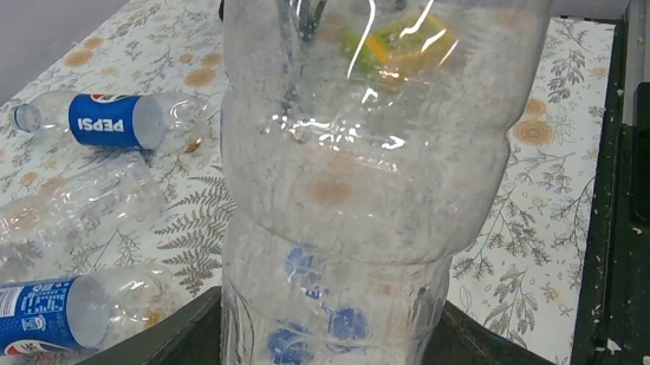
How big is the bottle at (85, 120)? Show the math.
Physical size ≈ 22.0 cm
Edges: (13, 119), (209, 123)
Size in the image = √((209 - 13)² + (123 - 119)²) = 196 px
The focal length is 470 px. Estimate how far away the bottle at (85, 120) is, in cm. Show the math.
Depth = focal length · physical size / size in the image = 470 · 22.0 / 196 = 52.8 cm
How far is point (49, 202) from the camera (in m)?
0.482
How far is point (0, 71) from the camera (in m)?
0.604
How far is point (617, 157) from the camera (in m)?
0.449
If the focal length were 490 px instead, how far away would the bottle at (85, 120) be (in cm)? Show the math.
Depth = focal length · physical size / size in the image = 490 · 22.0 / 196 = 55.0 cm
